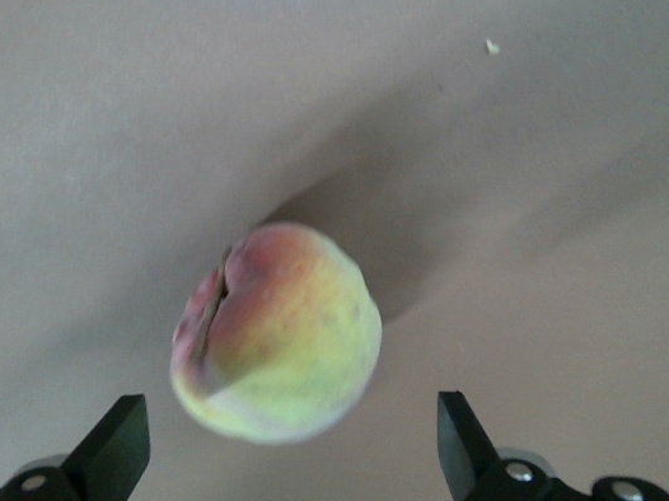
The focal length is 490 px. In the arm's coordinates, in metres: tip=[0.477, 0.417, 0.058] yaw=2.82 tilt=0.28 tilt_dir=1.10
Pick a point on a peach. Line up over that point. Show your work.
Peach: at (279, 332)
Spot straight below the gripper: (293, 402)
Error right in the picture ≈ -0.005 m
Error up in the picture ≈ 0.024 m
Picture right, in the arm's axes = (cos(yaw), sin(yaw)) = (cos(2.82), sin(2.82)) = (-0.949, 0.316)
Picture up, in the arm's axes = (-sin(yaw), cos(yaw)) = (-0.316, -0.949)
Move = error right · picture right + error up · picture up = -0.005 · (-0.949, 0.316) + 0.024 · (-0.316, -0.949) = (-0.003, -0.024) m
Target = tip + move = (0.477, 0.417) + (-0.003, -0.024) = (0.474, 0.393) m
Distance to move = √((-0.003)² + (-0.024)²) = 0.024 m
Lined up before the move (within 0.02 m)? 0.024 ≥ 0.02, so no
